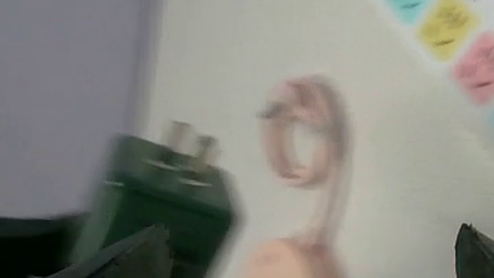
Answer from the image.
[request] If the robot was trying to centre the dark green plug adapter, did its aim overshoot to the left?
[reply] no
[request] After the wrist spins the camera 360 degrees about its viewing axis, where does the dark green plug adapter appear, left or right?
[reply] left
